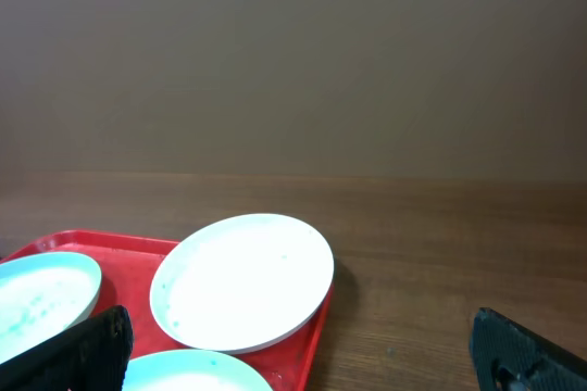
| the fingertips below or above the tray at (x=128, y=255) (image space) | below |
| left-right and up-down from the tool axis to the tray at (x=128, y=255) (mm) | left by 221 / down by 185 |
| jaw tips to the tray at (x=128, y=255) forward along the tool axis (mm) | 299 |
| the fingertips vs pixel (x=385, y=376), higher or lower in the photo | higher |
